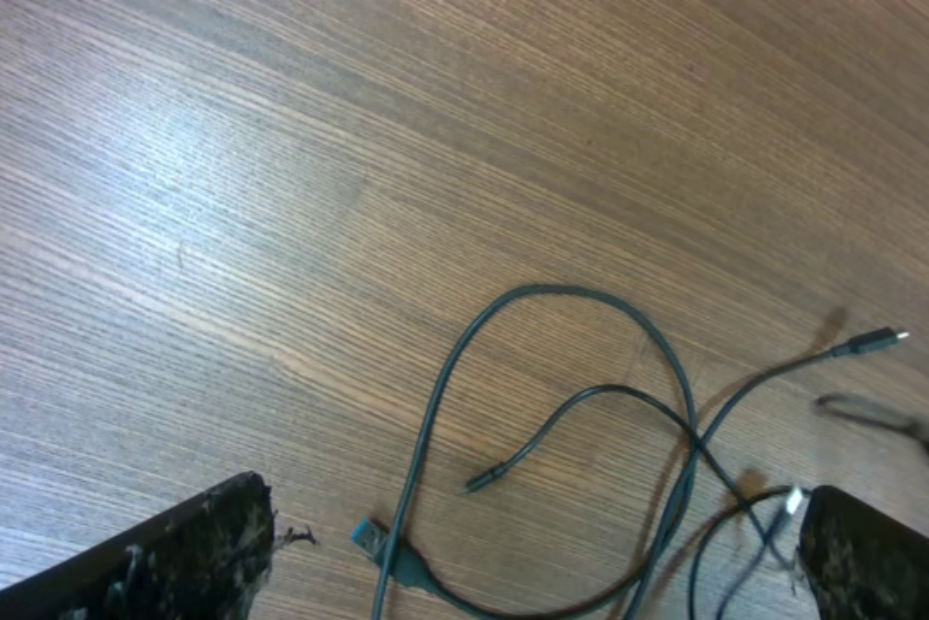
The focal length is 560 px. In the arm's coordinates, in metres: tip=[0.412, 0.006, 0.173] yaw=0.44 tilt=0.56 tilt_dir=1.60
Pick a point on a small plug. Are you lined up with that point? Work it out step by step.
Small plug: at (885, 336)
Where the gripper would land: (450, 400)
Offset right in the image ~ 0.263 m
Offset up in the image ~ 0.034 m
Image right, in the arm's axes = (cos(yaw), sin(yaw)) = (cos(0.44), sin(0.44)) = (0.905, 0.426)
Image up, in the arm's axes = (-sin(yaw), cos(yaw)) = (-0.426, 0.905)
Move = offset right * image right + offset up * image up = 0.263 * (0.905, 0.426) + 0.034 * (-0.426, 0.905) = (0.224, 0.143) m
Goal = tip + move = (0.412, 0.006) + (0.224, 0.143) = (0.636, 0.149) m
Distance to move = sqrt(0.224**2 + 0.143**2) = 0.266 m
Lined up (within 0.02 m)? 0.266 >= 0.02, so no
